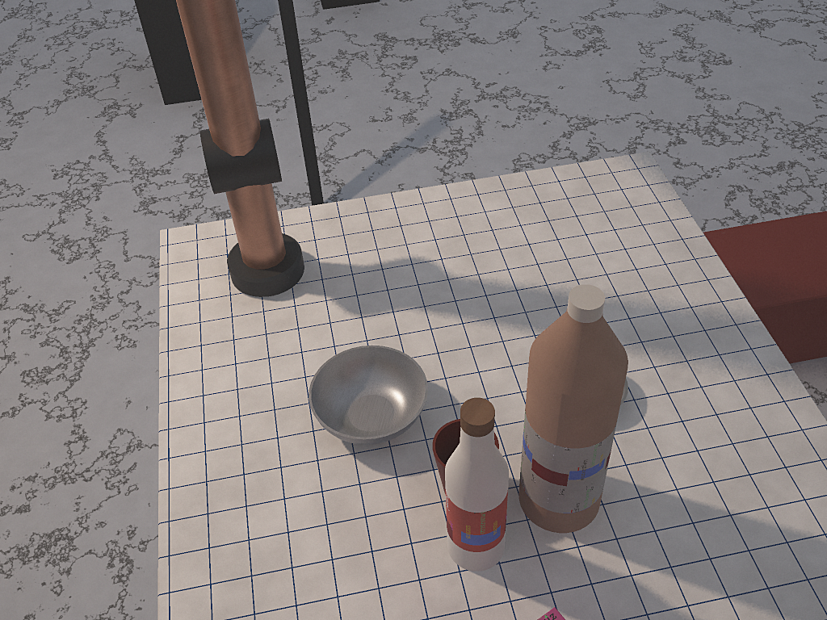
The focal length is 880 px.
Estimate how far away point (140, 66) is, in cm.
335.4
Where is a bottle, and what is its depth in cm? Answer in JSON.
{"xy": [476, 491], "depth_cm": 79.7}
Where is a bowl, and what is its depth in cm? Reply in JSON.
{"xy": [368, 394], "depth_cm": 106.3}
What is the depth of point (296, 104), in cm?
238.7
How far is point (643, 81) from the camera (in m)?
3.122
